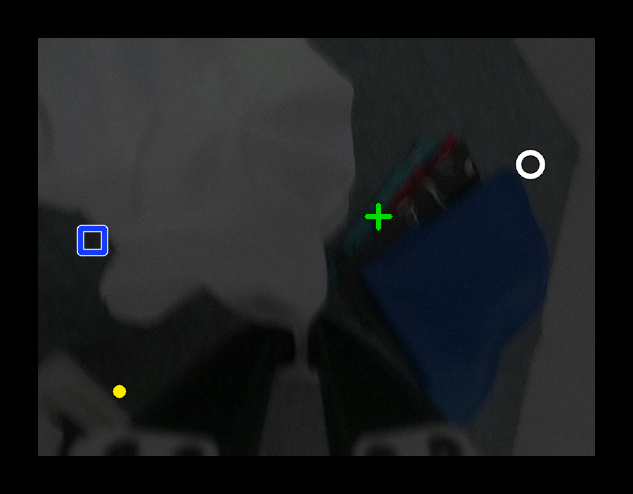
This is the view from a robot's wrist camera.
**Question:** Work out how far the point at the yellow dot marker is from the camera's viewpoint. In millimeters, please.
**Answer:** Approximately 219 mm

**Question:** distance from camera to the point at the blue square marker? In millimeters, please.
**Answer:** Approximately 214 mm

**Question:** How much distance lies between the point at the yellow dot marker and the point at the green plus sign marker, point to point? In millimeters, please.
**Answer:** Approximately 216 mm

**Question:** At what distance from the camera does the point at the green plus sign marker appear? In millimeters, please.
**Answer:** Approximately 322 mm

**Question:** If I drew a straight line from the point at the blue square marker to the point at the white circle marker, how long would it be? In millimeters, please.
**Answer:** Approximately 496 mm

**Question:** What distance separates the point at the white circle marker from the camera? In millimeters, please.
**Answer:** Approximately 505 mm

